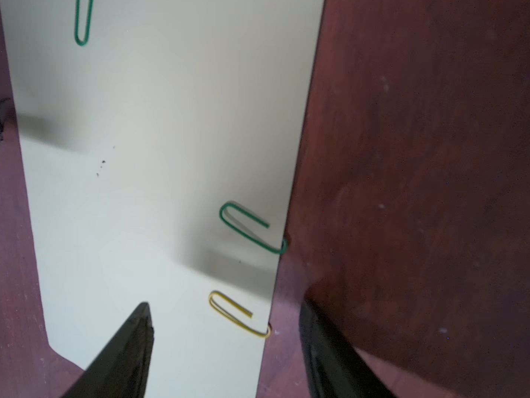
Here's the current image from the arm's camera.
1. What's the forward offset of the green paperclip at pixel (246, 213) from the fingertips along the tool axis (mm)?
18 mm
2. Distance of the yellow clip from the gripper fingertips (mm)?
19 mm
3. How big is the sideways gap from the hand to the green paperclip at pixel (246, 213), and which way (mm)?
Right by 6 mm
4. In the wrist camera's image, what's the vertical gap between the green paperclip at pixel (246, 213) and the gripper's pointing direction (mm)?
Up by 32 mm
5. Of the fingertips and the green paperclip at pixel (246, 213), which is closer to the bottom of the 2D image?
The fingertips
